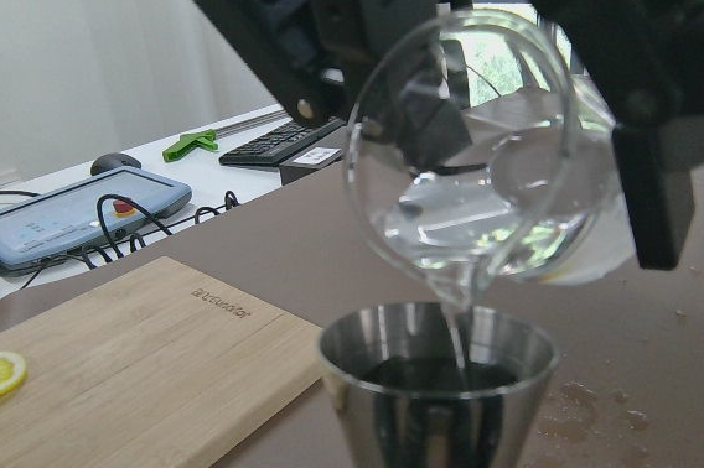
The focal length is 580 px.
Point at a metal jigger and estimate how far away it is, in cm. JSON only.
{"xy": [435, 452], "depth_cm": 10.8}
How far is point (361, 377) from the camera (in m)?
0.126
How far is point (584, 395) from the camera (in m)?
0.382
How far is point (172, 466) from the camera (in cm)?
32.8
